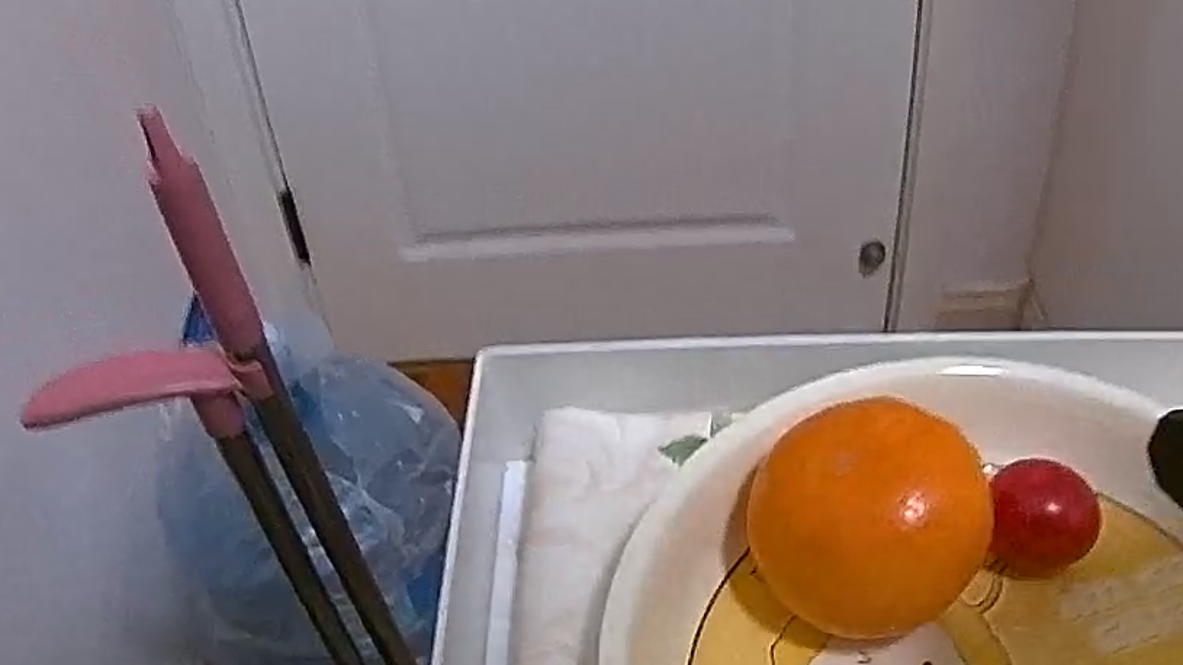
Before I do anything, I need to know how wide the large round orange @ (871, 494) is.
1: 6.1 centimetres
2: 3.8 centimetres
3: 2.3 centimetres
1
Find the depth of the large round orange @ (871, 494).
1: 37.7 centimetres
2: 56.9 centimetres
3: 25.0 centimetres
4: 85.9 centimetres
3
